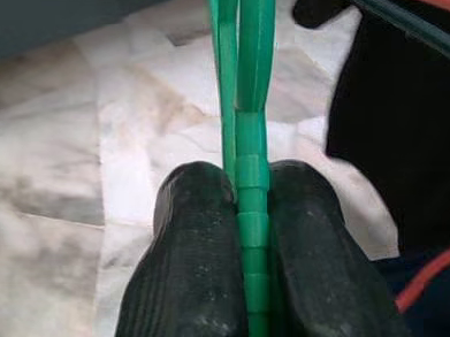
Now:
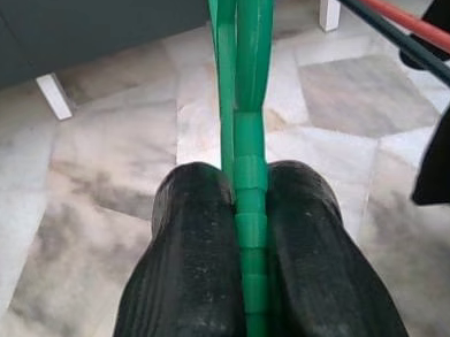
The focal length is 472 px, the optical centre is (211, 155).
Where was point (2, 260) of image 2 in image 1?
out of view
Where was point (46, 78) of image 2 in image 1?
out of view
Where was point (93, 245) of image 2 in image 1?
[16, 253]
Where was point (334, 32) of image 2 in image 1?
hidden
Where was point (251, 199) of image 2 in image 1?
on the gripper
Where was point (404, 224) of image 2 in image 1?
hidden
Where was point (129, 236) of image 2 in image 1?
[55, 239]
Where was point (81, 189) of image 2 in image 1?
out of view
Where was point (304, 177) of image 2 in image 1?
on the gripper
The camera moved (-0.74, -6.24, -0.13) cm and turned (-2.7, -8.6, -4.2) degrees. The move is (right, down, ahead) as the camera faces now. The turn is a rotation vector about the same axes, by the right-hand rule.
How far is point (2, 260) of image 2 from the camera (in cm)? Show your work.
Match in image 1: out of view, so can't triangulate
Depth by eye ≈ 96.7 cm
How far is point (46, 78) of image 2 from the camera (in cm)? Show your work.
Match in image 1: out of view, so can't triangulate
Depth by eye ≈ 105.9 cm
